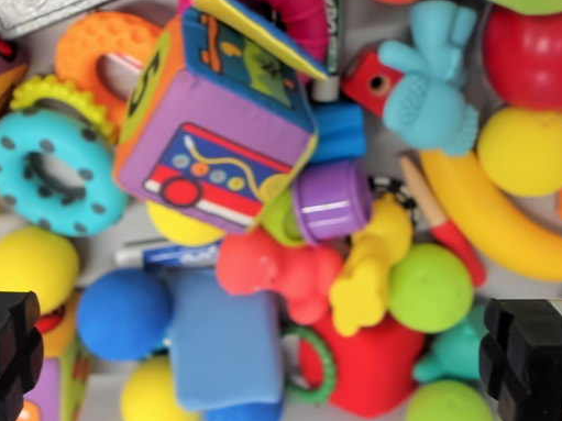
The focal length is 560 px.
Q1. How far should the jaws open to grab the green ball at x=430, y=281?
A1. It's about 5.6 cm across.

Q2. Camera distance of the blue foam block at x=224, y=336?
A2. 39.3 cm from the camera.

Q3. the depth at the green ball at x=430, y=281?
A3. 37.2 cm or so.

